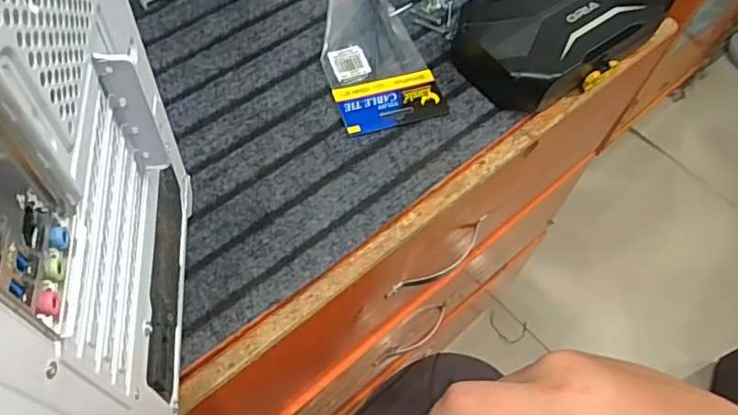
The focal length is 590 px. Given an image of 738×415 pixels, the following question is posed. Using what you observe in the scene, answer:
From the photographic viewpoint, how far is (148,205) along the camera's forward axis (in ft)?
0.997

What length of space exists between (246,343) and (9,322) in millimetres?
256

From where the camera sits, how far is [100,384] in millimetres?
217

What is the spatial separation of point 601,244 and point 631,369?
4.421ft

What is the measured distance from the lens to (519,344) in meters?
1.226

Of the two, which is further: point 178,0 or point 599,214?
point 599,214

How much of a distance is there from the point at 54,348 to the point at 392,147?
1.124ft

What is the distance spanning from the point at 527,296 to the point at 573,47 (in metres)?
0.826

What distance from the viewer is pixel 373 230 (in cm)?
44.5

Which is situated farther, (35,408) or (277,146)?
(277,146)

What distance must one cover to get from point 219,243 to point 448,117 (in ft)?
0.720

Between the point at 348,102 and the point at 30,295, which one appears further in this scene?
the point at 348,102

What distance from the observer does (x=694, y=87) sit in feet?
5.435

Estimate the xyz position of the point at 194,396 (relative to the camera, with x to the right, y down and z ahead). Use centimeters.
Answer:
(-11.4, 12.3, 37.6)

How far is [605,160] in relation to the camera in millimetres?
1506

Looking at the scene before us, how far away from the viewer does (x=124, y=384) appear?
0.247 meters

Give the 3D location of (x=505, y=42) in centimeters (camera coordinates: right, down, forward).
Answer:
(11.2, -13.5, 48.9)

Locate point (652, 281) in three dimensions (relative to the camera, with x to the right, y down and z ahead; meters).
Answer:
(0.715, 0.188, 1.515)

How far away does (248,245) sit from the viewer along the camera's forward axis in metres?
0.430

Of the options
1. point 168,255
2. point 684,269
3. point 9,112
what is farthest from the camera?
point 684,269

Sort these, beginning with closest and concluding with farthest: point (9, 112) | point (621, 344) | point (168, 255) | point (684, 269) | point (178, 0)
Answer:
point (9, 112) < point (168, 255) < point (178, 0) < point (621, 344) < point (684, 269)

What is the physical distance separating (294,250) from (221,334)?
0.260ft

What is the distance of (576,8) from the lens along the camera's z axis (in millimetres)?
506
